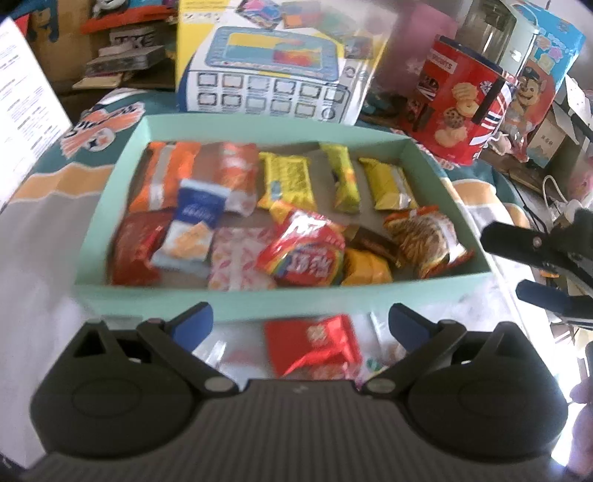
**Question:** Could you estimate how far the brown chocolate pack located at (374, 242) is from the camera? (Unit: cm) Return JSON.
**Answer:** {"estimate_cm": 27.7}

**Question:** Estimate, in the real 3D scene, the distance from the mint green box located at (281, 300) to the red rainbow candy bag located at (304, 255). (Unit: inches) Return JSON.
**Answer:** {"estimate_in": 2.3}

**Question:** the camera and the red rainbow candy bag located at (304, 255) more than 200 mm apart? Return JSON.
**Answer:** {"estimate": true}

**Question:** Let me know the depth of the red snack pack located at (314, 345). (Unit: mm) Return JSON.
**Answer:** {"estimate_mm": 200}

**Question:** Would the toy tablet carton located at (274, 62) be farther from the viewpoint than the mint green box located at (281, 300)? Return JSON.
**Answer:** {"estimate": true}

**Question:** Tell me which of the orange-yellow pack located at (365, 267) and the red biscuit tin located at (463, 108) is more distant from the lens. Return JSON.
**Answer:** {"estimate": "red biscuit tin"}

